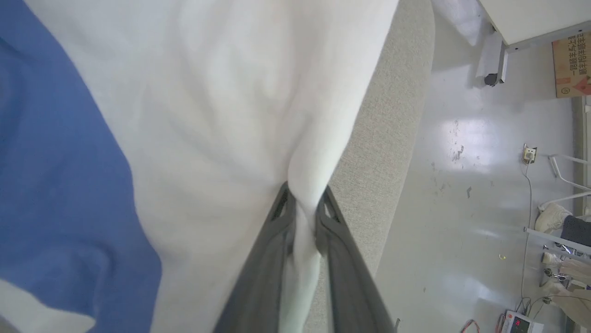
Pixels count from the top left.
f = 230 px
The point at (462, 114) is farther from the camera than the point at (386, 284) by 20.6 cm.
Of the two, the point at (491, 153) and the point at (399, 273), the farther is the point at (491, 153).
The z-distance from the camera to the point at (465, 177) is 109.9 cm.
